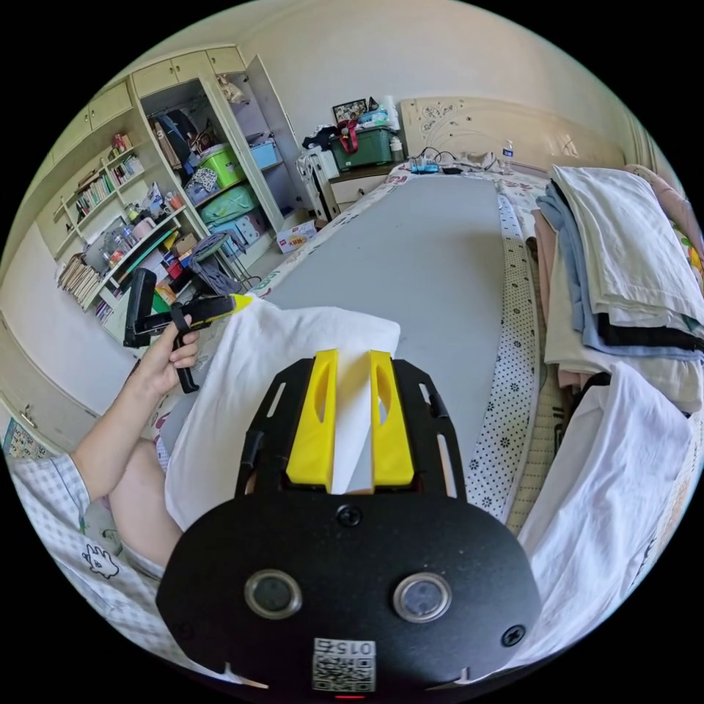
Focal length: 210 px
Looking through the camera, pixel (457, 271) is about 13.7 in away.
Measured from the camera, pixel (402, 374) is 4.0 in away.
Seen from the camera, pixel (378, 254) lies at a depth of 17.7 in.
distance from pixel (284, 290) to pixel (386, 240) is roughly 11.3 in
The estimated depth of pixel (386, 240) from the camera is 19.1 in.
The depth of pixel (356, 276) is 16.3 in.
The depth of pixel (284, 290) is 18.3 in.
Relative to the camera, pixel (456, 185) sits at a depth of 28.8 in.
